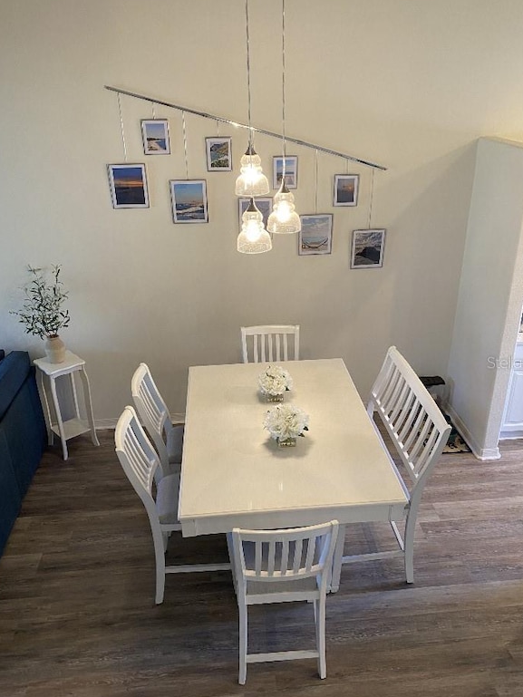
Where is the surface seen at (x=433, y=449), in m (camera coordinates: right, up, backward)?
(0.83, -0.49, -2.76)

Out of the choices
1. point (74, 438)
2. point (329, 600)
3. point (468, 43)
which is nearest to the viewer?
point (329, 600)

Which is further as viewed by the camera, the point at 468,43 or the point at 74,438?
the point at 74,438

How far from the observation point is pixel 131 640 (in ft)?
9.17

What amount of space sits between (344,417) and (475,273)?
5.48ft

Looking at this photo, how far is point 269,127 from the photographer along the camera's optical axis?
12.2 feet

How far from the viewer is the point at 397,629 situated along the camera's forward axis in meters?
2.82

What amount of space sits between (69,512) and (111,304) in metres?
1.46

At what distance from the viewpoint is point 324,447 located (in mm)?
2868

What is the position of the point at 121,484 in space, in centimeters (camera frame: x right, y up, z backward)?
(-95, -93, -389)

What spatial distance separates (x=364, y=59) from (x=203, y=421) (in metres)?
2.45

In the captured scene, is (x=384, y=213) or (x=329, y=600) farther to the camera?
(x=384, y=213)

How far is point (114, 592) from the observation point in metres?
3.06

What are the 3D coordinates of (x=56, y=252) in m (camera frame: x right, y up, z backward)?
(-1.40, 0.66, -3.96)

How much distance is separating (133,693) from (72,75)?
134 inches

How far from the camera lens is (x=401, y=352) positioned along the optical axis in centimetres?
448

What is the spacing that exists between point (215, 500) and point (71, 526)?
148cm

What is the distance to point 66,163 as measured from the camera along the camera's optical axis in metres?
3.74

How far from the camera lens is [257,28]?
11.5ft

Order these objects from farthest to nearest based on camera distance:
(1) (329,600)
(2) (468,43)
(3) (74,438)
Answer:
1. (3) (74,438)
2. (2) (468,43)
3. (1) (329,600)

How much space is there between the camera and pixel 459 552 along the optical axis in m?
3.26

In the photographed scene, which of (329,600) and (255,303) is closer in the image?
(329,600)

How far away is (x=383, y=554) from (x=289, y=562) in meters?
0.67
